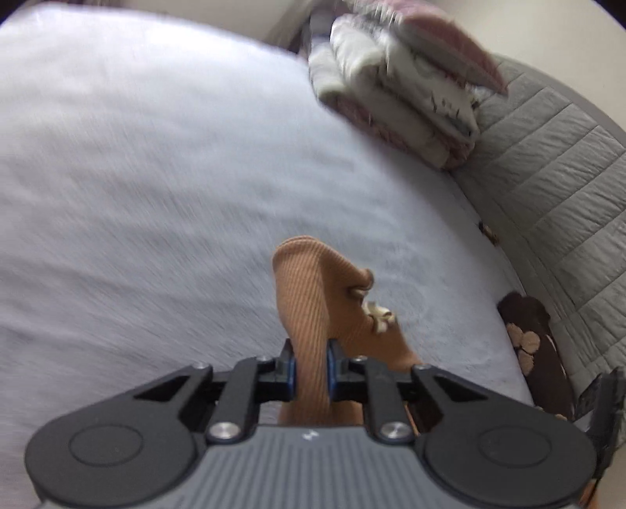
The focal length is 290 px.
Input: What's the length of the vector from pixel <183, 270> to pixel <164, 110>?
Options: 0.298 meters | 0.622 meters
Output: 0.298 meters
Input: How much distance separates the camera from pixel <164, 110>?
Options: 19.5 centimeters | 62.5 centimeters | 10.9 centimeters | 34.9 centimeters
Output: 34.9 centimeters
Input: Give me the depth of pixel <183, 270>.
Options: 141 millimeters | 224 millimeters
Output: 224 millimeters
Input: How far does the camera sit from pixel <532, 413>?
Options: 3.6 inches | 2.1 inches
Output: 2.1 inches
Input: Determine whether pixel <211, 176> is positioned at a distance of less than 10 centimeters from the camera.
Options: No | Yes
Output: No
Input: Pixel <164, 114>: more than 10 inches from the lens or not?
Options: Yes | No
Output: Yes
